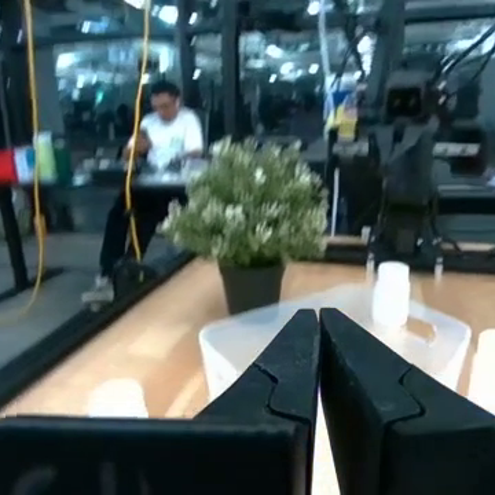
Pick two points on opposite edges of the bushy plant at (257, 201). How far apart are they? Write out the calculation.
True size ≈ 16.0 cm
Edge pixels: (189, 198), (326, 206)
Apparent size = √((326 - 189)² + (206 - 198)²) = 137 px
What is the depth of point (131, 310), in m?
0.595
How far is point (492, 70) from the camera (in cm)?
291.1
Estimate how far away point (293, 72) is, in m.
2.590
